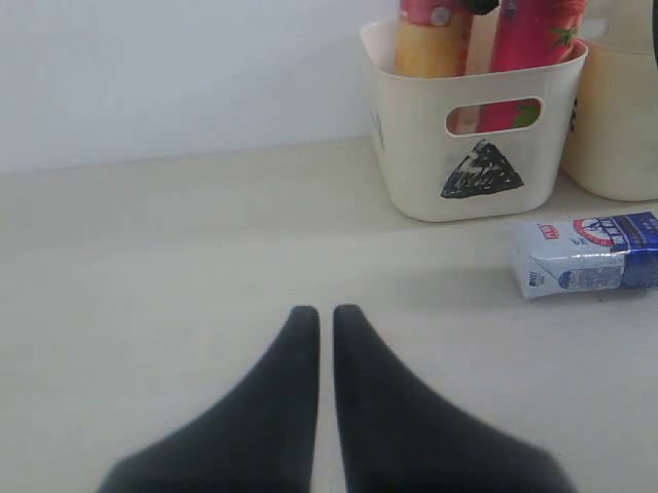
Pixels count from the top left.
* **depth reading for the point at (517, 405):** 31 centimetres.
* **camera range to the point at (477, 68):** 61 centimetres.
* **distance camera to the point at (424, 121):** 42 centimetres.
